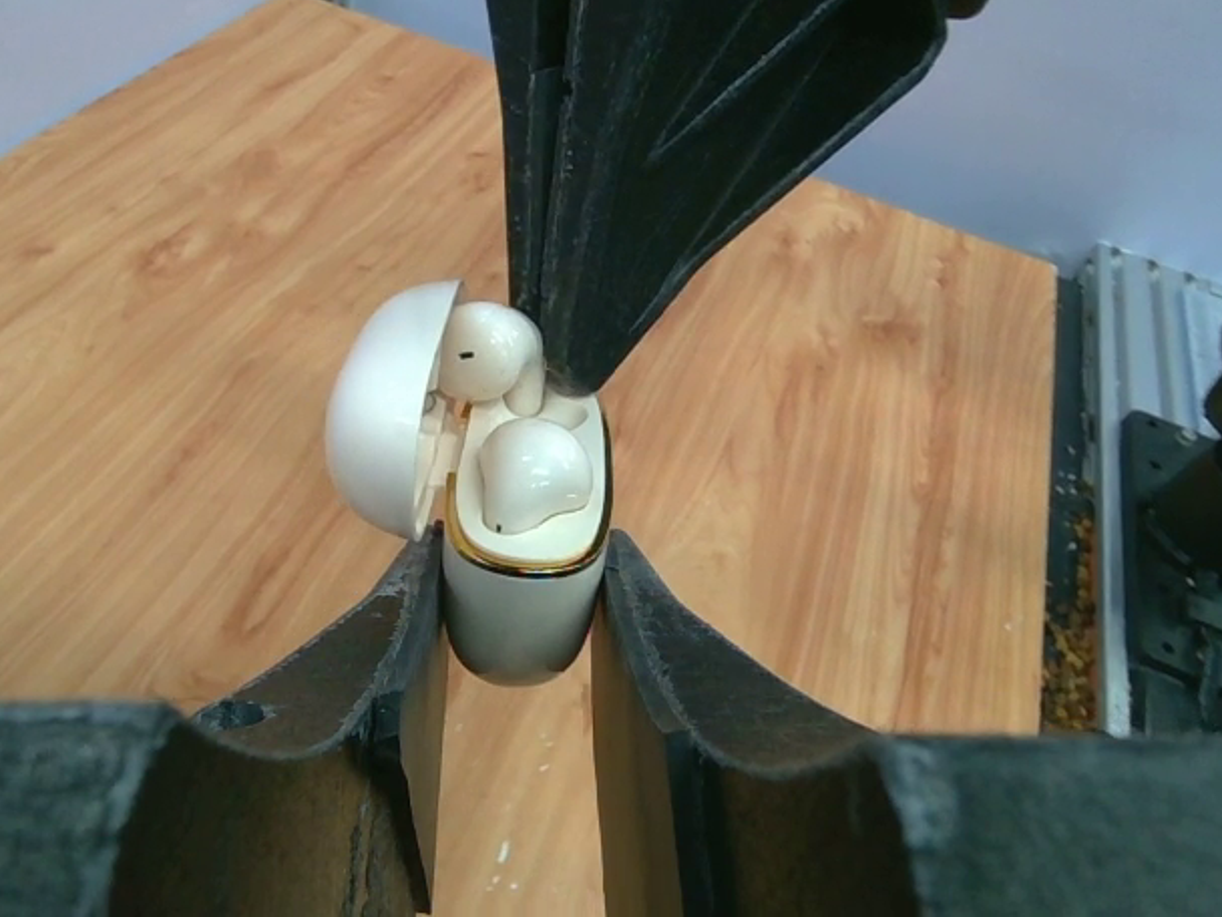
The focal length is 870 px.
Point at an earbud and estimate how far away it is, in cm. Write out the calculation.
Location: (491, 338)
Endpoints: (484, 401), (509, 308)
Size in pixels = √((509 - 484)² + (401 - 308)²) = 96 px
True size ≈ 1.3 cm
Depth = focal length · true size / size in pixels = 870 · 1.3 / 96 = 11.8 cm
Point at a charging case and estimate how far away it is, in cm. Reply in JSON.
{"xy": [402, 439], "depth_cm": 10.3}
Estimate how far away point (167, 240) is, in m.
0.551
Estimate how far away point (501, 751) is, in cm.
37.5
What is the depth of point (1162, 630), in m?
0.458
